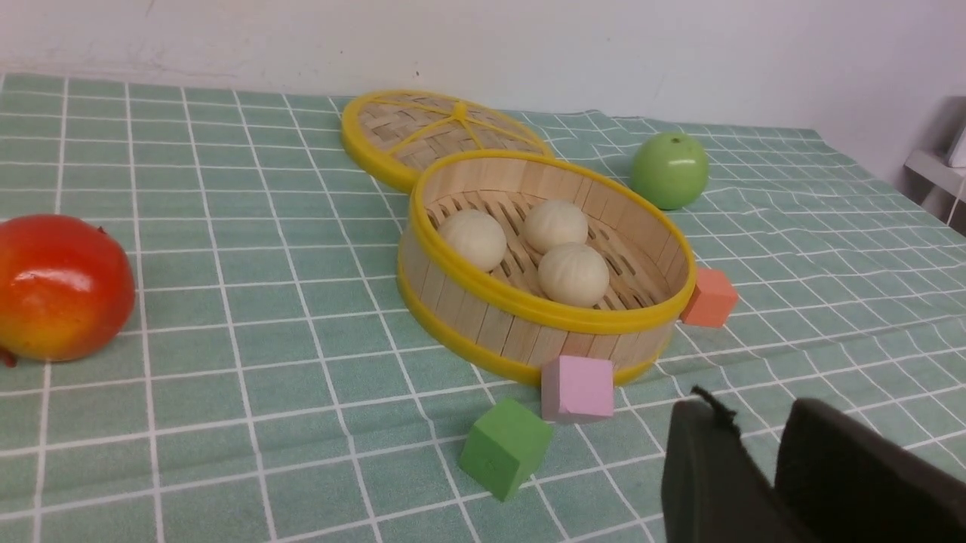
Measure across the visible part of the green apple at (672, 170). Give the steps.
Actual span ≈ 7.8 cm
Opposite edges: (640, 148), (702, 191)
Apparent span = √((702 - 640)² + (191 - 148)²) = 75 px
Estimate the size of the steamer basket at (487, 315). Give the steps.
Actual span ≈ 19.6 cm
Opposite edges: (409, 214), (673, 328)
Apparent span = √((673 - 409)² + (328 - 214)²) = 288 px
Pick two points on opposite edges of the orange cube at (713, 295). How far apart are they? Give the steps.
Actual span ≈ 4.8 cm
Opposite edges: (702, 326), (722, 272)
Apparent span = √((722 - 702)² + (326 - 272)²) = 58 px
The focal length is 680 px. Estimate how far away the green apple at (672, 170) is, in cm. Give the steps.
Distance = focal length · actual span / apparent span = 680 · 7.8 / 75 = 70.7 cm
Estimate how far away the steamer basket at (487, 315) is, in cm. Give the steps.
Distance = focal length · actual span / apparent span = 680 · 19.6 / 288 = 46.3 cm
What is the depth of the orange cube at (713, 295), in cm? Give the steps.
Distance = focal length · actual span / apparent span = 680 · 4.8 / 58 = 56.3 cm
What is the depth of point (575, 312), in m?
0.423
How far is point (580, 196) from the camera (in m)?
0.603
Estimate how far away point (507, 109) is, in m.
0.843
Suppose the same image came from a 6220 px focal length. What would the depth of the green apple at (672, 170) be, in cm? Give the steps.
Distance = focal length · actual span / apparent span = 6220 · 7.8 / 75 = 646.9 cm
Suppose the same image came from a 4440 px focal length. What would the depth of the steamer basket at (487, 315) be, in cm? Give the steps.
Distance = focal length · actual span / apparent span = 4440 · 19.6 / 288 = 302.2 cm
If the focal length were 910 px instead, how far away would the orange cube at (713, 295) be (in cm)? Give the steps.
Distance = focal length · actual span / apparent span = 910 · 4.8 / 58 = 75.3 cm
